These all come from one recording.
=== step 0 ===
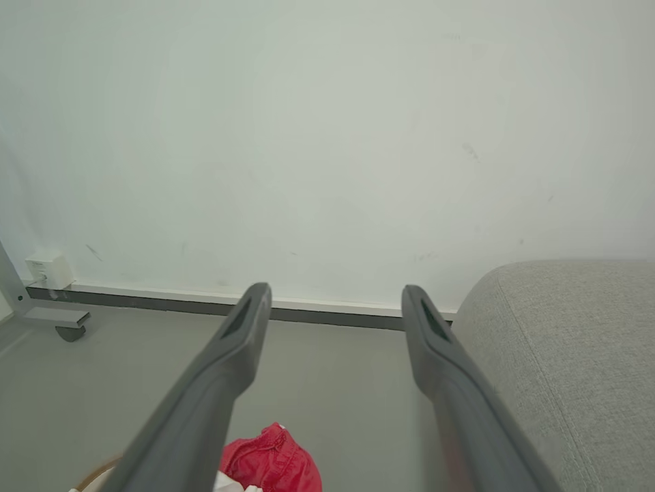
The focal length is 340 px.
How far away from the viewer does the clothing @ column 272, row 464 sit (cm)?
38.1 cm.
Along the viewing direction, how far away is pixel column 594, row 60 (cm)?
51.1 cm.
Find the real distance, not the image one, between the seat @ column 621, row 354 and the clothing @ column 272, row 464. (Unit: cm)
37.9 cm.
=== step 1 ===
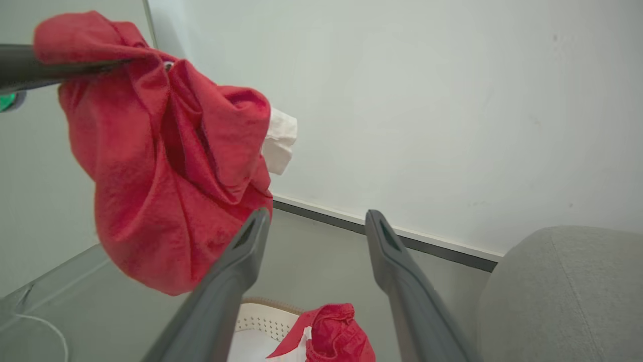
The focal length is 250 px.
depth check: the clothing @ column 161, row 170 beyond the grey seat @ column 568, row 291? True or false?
False.
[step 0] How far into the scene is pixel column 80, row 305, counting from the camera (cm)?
94.3 cm.
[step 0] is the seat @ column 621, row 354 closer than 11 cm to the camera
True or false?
False.
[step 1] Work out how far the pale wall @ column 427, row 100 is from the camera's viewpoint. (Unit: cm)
58.4 cm.
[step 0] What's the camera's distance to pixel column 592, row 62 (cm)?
51.3 cm.
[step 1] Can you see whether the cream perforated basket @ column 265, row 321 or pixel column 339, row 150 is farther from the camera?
Pixel column 339, row 150.
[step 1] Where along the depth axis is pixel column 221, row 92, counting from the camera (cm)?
15.3 cm.
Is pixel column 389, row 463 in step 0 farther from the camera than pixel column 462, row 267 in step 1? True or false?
False.
